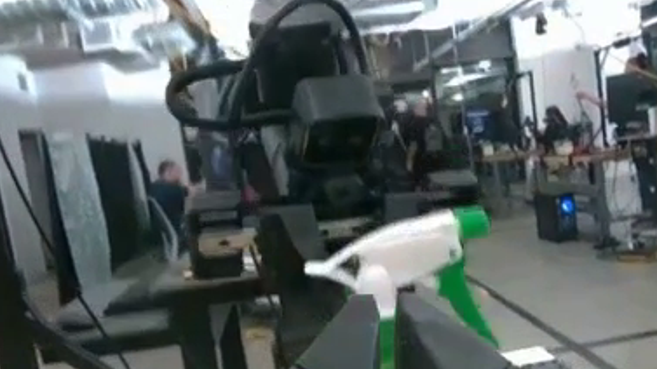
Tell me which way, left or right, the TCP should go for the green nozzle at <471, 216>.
right
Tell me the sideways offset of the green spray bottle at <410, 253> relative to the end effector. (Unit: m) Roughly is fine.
0.03 to the right
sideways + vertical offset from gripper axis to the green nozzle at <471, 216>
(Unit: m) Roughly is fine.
0.06 to the right, 0.04 down
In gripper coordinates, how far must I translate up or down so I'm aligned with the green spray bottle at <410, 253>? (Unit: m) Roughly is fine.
0.06 down
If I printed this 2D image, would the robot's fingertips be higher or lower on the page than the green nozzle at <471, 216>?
lower
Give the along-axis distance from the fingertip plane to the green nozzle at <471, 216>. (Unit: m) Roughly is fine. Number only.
0.17
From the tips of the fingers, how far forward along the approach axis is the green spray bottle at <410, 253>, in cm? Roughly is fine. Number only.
16
